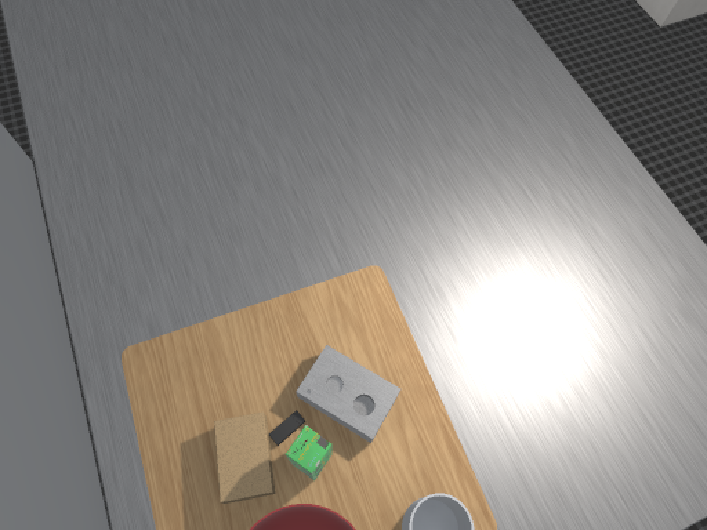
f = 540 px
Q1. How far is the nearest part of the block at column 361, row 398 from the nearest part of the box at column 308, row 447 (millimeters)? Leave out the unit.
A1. 41

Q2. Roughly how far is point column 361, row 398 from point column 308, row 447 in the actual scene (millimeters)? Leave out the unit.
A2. 139

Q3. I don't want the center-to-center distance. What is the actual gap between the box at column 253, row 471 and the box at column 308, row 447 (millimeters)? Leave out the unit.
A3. 27

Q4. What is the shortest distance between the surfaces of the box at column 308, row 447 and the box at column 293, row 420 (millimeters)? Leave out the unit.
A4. 21

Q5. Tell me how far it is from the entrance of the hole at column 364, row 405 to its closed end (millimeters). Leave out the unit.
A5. 13

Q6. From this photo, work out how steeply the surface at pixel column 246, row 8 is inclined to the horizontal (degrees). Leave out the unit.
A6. 0

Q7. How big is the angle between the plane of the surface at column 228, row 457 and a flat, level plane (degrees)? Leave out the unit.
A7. 0

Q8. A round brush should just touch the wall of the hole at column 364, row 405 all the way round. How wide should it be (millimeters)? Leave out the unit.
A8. 31

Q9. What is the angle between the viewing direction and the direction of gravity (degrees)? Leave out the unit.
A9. 26

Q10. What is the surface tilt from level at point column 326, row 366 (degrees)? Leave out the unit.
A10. 0

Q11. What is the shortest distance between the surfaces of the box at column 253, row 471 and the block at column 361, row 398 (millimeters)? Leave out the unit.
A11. 54

